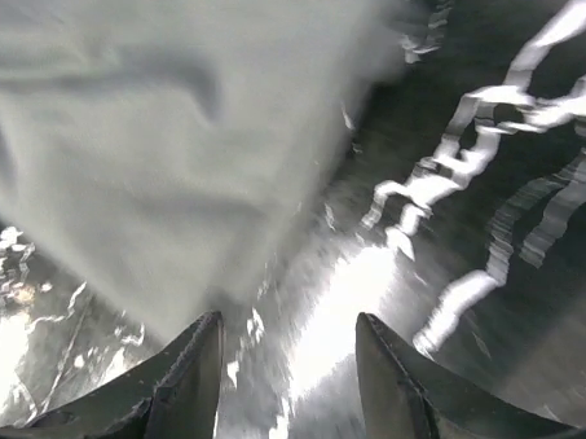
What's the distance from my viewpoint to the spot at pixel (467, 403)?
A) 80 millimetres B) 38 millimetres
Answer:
A
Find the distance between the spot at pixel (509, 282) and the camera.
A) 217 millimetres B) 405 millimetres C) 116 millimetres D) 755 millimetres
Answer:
A
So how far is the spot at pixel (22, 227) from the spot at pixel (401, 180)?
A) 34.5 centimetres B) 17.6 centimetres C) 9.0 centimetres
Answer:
B
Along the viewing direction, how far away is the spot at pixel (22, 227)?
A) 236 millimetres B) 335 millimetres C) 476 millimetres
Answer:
A
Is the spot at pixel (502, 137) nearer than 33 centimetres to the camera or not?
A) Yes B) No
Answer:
A
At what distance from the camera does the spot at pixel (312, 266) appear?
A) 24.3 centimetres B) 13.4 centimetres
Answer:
A
